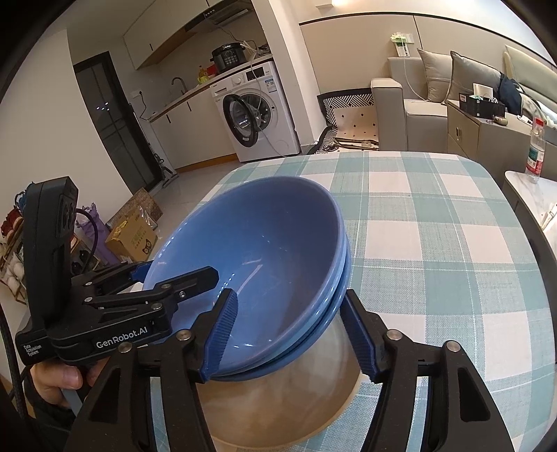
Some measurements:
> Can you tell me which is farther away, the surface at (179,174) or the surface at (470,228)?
The surface at (179,174)
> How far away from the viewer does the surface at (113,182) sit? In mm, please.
Around 1253 mm
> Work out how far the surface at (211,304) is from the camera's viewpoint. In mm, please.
Around 180 mm
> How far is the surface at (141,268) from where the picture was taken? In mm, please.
Around 162 mm
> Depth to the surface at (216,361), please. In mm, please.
Around 73 mm
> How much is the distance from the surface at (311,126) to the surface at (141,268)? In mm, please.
Around 1650 mm
